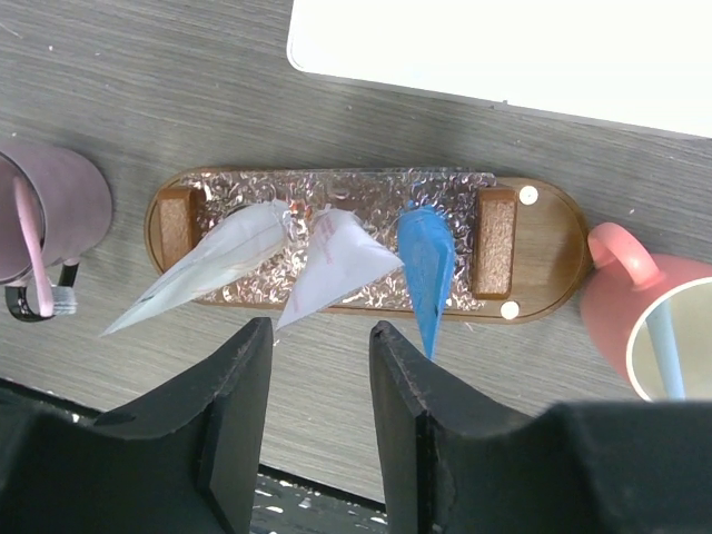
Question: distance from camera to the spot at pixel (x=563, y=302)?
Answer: 33.4 centimetres

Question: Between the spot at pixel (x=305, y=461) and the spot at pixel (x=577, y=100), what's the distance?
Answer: 34.5 centimetres

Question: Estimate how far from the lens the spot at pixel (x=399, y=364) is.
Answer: 10.4 centimetres

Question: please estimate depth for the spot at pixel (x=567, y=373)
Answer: 37.5 centimetres

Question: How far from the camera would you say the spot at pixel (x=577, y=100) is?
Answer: 32.3 centimetres

